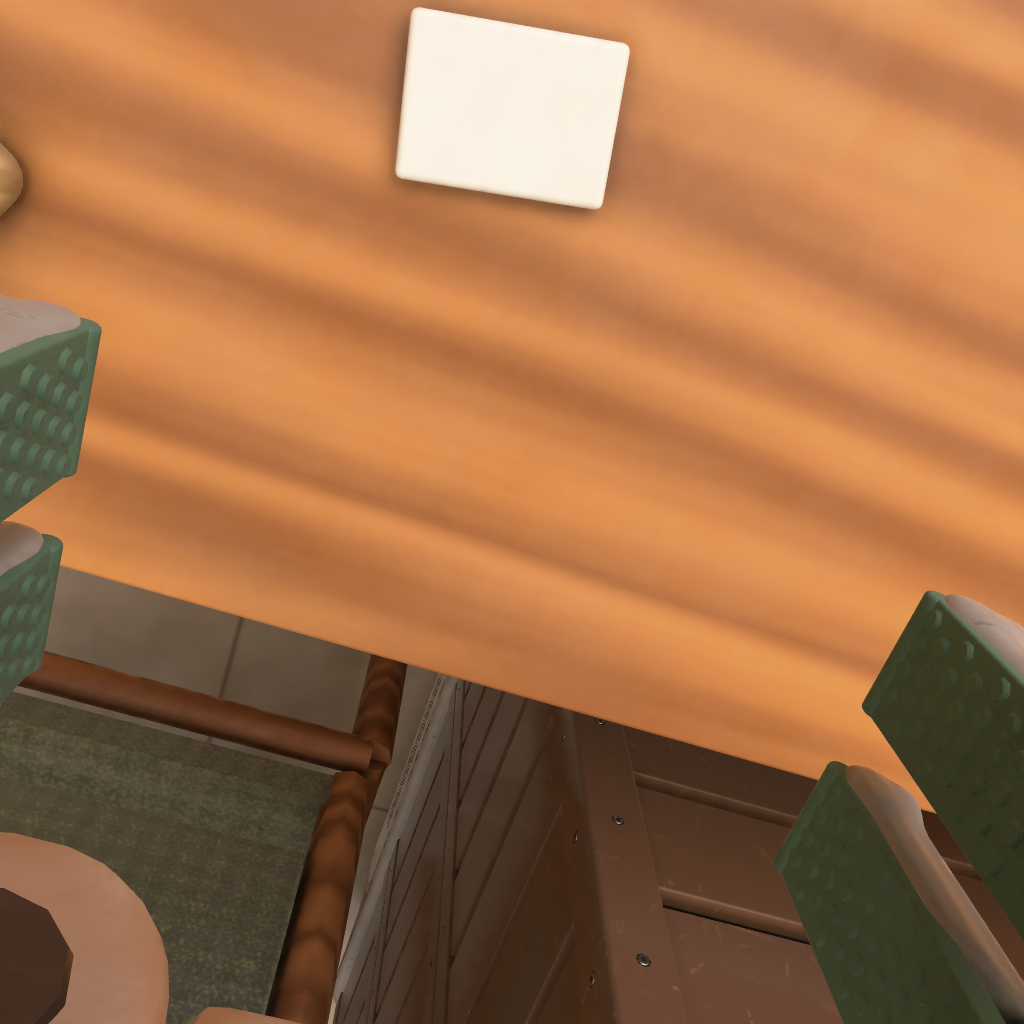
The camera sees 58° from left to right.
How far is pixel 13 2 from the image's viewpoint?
22.8 centimetres

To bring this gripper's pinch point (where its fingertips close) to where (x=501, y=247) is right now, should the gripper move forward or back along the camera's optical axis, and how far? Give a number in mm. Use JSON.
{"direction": "forward", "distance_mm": 124}

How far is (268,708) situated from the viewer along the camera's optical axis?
3.848ft

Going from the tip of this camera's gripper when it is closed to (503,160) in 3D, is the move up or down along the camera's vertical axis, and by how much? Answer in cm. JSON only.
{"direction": "up", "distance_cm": 10.6}

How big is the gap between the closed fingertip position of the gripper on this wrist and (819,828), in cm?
5.9

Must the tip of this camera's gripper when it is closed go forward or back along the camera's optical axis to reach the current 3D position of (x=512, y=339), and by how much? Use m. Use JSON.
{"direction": "forward", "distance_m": 0.134}

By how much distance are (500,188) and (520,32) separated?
1.44 inches

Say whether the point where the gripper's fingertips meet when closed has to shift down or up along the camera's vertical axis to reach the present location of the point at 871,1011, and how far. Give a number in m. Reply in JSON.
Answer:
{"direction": "down", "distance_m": 0.046}

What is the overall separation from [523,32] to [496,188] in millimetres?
37

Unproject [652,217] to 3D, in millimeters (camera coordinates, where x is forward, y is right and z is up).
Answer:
(250, 38, 80)

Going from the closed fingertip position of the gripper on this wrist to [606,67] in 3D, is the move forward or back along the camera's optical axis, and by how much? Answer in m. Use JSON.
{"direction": "forward", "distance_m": 0.101}

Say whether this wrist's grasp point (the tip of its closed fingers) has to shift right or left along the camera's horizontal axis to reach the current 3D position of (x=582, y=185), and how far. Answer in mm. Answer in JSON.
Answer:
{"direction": "right", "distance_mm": 23}

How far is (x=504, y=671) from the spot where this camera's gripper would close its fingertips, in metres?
0.178

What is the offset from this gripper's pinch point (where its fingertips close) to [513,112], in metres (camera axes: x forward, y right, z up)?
(0.105, 0.005, 0.117)

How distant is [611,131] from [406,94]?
2.07 inches

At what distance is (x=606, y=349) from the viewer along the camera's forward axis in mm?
263

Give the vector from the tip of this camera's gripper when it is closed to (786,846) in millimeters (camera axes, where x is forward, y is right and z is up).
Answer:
(13, 46, -35)

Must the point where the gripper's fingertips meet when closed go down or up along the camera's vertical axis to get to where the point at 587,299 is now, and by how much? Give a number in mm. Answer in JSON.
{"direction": "up", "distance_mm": 75}

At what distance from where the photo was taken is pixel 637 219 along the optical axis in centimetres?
25.0

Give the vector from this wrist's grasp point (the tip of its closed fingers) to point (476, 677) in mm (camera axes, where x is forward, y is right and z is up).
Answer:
(175, -7, -39)
